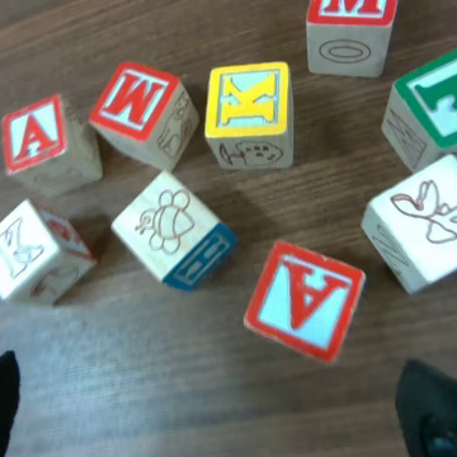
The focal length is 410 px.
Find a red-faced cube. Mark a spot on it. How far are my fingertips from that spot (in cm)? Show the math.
Where the fingertips would meet: at (207, 378), depth ≈ 9.5 cm
Red-faced cube: at (142, 114), depth ≈ 16.1 cm
Forward = object depth - fingertip depth = 16.1 - 9.5 = 6.6 cm
Right of the fingertips ≈ -2.5 cm
Down from the fingertips ≈ -7.9 cm
Straight-line distance = sqrt(forward^2 + right^2 + down^2) = sqrt(6.6^2 + (-2.5)^2 + (-7.9)^2) = 10.6 cm
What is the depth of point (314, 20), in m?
0.153
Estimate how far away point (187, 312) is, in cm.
16.7
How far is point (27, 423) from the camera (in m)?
0.171
